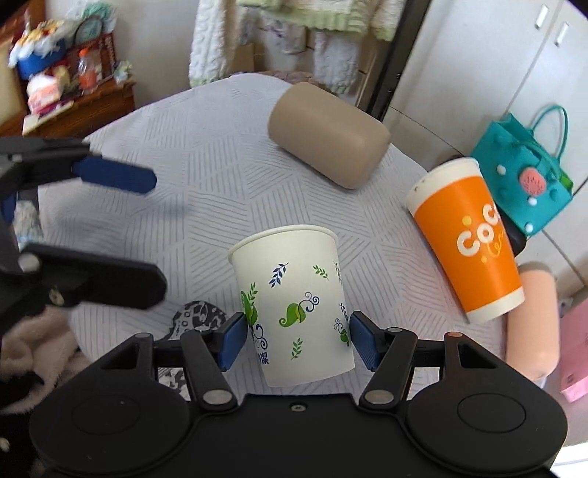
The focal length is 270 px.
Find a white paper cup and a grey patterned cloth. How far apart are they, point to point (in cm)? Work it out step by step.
White paper cup: pixel (286, 269), depth ≈ 12.8 cm
Grey patterned cloth: pixel (227, 185), depth ≈ 24.6 cm
Offset in the image plane ≈ 9.5 cm
Depth offset = 24.6 − 12.8 = 11.8 cm
Straight-line distance = √(offset in the image plane² + depth offset²) = √(9.5² + 11.8²) = 15.1 cm
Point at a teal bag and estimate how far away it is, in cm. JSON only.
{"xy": [509, 171], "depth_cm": 52.5}
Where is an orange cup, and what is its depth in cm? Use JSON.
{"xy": [452, 206], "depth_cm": 20.4}
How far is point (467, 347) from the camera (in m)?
0.076
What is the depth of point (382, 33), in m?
0.605
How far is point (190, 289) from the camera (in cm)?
18.8
